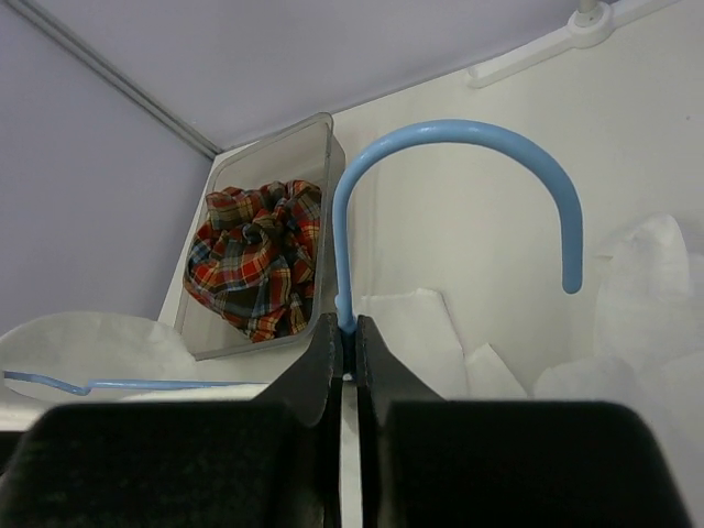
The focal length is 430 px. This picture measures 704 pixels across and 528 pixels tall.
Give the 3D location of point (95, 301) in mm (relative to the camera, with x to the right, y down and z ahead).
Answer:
(-525, 67, 858)

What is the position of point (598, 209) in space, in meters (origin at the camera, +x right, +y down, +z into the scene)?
(0.291, -0.071, 0.512)

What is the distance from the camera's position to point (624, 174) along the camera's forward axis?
51.4 centimetres

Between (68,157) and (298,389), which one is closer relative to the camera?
(298,389)

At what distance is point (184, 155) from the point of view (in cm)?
105.9

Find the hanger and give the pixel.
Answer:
[440, 131]

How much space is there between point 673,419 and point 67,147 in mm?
1032

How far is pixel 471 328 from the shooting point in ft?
1.763

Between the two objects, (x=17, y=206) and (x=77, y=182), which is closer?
(x=17, y=206)

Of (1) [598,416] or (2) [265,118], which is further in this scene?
(2) [265,118]

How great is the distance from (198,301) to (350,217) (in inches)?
11.33

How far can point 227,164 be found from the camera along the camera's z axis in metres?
0.879

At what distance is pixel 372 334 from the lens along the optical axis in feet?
0.407

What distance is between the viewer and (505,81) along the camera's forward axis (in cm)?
67.9

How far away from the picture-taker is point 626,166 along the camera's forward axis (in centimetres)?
51.6

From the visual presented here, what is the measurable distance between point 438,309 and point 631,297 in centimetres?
22.4

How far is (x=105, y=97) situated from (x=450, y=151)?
2.423 ft

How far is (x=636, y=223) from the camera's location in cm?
48.3
